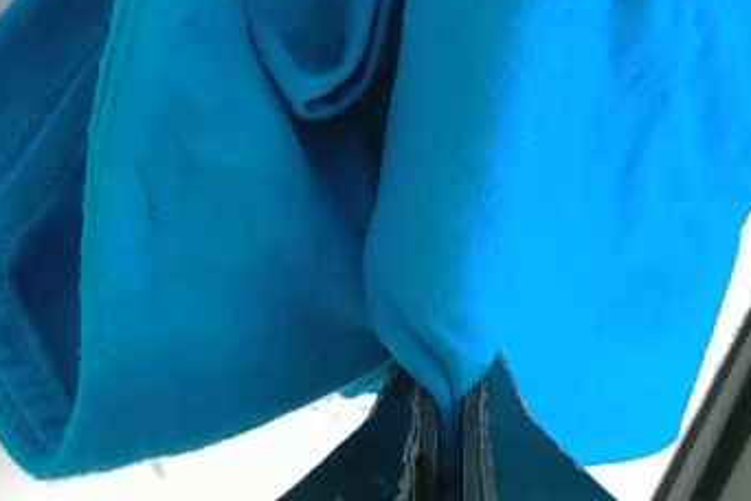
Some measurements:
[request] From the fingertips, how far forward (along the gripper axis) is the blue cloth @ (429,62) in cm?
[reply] 1.7 cm in the pointing direction.
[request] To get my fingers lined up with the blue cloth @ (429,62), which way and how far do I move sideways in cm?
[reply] 0.3 cm left to line up with the blue cloth @ (429,62).
